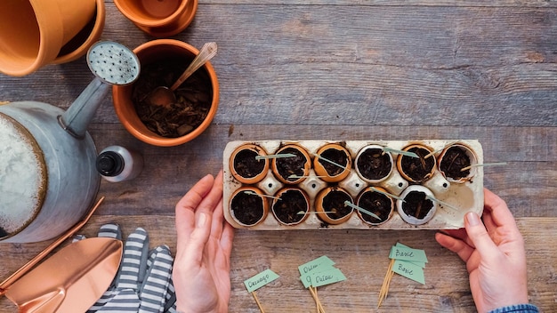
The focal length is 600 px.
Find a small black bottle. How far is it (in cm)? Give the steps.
Pixel: (118, 164)
Endpoints: (96, 163), (142, 164)
Apparent size = sqrt((142 - 96)^2 + (164 - 163)^2) = 46 px
True size: about 5.2 cm
Depth = focal length * true size / apparent size = 600 * 5.2 / 46 = 67.8 cm
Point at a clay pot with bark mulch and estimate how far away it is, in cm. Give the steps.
Pixel: (186, 95)
Endpoints: (150, 143), (185, 43)
Apparent size = sqrt((185 - 150)^2 + (143 - 43)^2) = 106 px
True size: about 12.4 cm
Depth = focal length * true size / apparent size = 600 * 12.4 / 106 = 70.2 cm
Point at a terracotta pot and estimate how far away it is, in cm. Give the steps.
Pixel: (126, 92)
Endpoints: (141, 140), (182, 42)
Apparent size = sqrt((182 - 141)^2 + (140 - 42)^2) = 106 px
True size: about 11.9 cm
Depth = focal length * true size / apparent size = 600 * 11.9 / 106 = 67.4 cm
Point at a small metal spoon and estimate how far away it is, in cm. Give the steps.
Pixel: (195, 65)
Endpoints: (153, 104), (215, 44)
Apparent size = sqrt((215 - 153)^2 + (104 - 44)^2) = 86 px
True size: about 10.1 cm
Depth = focal length * true size / apparent size = 600 * 10.1 / 86 = 70.5 cm
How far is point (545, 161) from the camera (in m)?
0.741
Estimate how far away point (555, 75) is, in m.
0.742
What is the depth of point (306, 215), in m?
0.664
